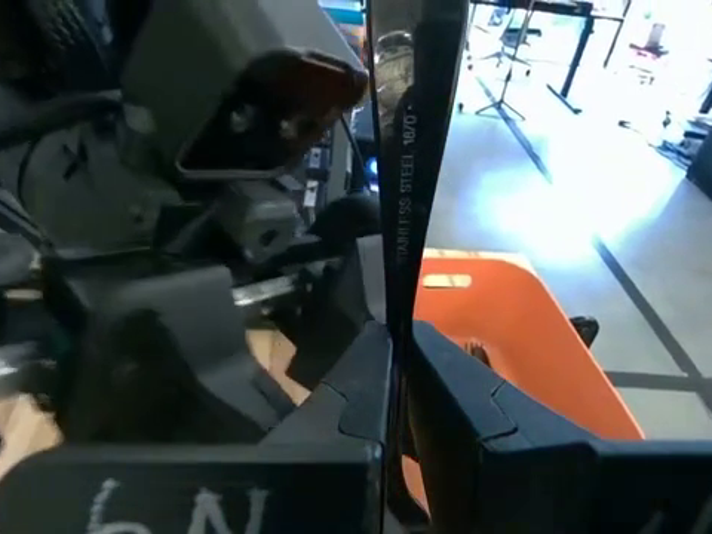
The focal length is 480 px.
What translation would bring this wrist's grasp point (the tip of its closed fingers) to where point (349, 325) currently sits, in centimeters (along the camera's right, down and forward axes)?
(-1.4, 0.0, 4.1)

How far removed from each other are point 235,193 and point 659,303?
2.346 m

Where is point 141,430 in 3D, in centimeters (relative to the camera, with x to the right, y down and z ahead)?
(-4.9, 3.8, 11.2)

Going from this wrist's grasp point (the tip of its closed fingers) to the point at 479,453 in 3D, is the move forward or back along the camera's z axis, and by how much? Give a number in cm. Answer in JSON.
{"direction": "back", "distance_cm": 4.7}

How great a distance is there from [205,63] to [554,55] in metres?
4.666

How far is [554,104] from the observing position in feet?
13.530

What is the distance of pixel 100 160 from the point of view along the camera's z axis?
0.434 feet

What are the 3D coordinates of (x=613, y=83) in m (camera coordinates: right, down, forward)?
(2.154, -1.532, 3.979)

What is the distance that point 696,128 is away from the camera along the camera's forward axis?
3487mm

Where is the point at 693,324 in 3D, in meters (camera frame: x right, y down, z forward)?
(1.397, 0.236, 1.963)

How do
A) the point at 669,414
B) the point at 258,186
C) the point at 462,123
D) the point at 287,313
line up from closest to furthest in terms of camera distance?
the point at 258,186 < the point at 287,313 < the point at 669,414 < the point at 462,123

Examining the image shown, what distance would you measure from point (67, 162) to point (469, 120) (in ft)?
12.309

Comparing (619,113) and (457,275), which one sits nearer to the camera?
(457,275)

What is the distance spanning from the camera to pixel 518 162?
122.17 inches

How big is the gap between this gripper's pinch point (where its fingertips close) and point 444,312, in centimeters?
49.0

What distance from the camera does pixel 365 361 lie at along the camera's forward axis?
0.083 meters

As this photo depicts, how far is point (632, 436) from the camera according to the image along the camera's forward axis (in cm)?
39.1

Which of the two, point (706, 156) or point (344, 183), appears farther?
point (706, 156)

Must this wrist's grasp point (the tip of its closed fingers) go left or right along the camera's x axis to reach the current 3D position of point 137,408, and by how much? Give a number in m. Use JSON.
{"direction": "left", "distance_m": 0.060}

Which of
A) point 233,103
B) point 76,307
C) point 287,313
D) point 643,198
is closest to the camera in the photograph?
point 76,307

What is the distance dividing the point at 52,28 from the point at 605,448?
0.530ft

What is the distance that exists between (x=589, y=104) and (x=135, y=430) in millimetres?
4661

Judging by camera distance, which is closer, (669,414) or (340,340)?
(340,340)

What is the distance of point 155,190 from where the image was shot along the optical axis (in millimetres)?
123

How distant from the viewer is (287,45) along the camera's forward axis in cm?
11.1

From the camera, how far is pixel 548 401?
0.502 m

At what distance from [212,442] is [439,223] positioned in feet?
7.756
